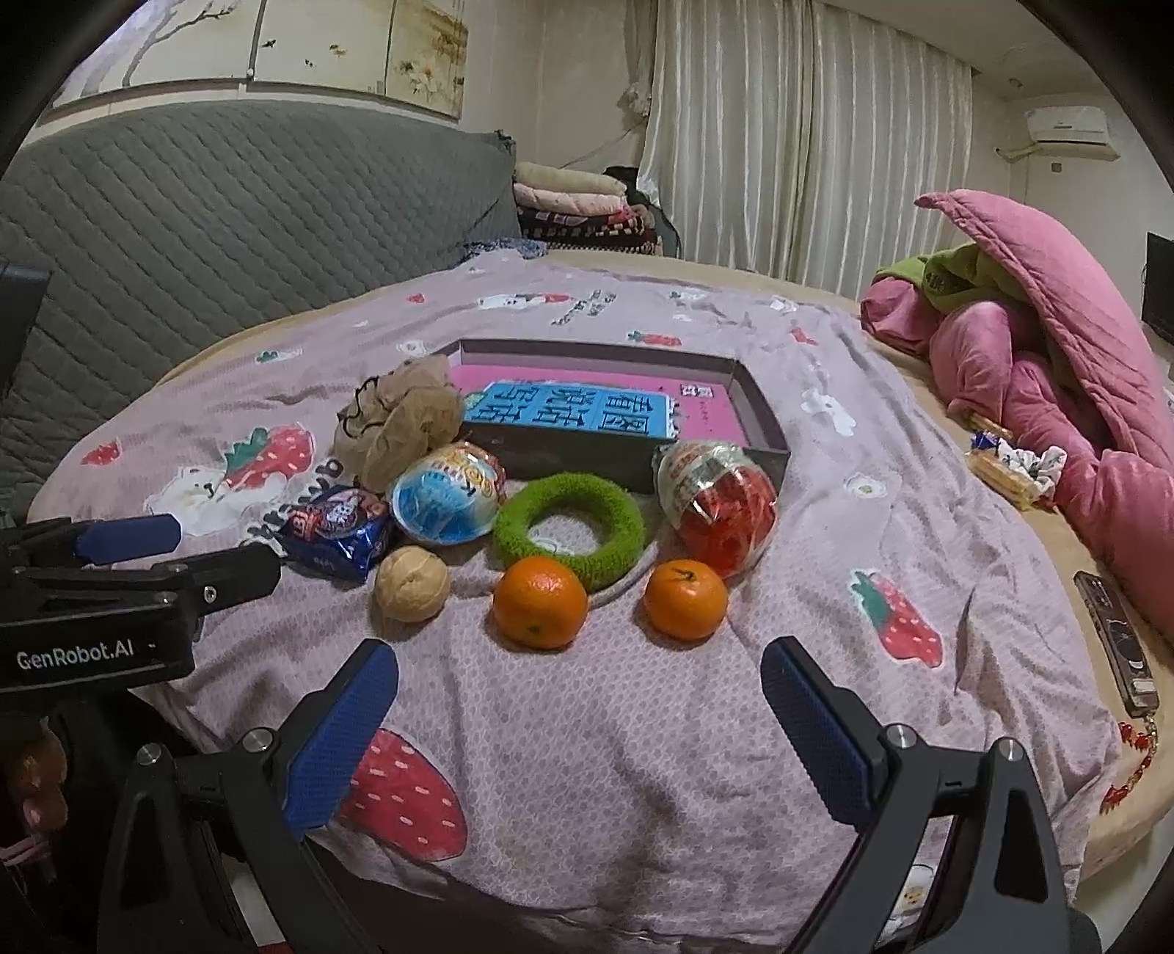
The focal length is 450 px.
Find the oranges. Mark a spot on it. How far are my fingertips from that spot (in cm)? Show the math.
Where the fingertips would meet: at (586, 637), depth ~ 12.9 cm
Oranges: at (541, 602), depth ~ 17.1 cm
Ahead = object depth - fingertip depth = 17.1 - 12.9 = 4.2 cm
Right of the fingertips ~ -1.7 cm
Down from the fingertips ~ -0.2 cm
Total distance = sqrt(ahead**2 + right**2 + down**2) = sqrt(4.2**2 + (-1.7)**2 + (-0.2)**2) = 4.5 cm
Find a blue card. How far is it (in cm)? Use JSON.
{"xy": [573, 412], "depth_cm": 35.4}
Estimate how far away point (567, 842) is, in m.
0.127
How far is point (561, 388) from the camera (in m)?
0.401
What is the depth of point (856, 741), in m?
0.064
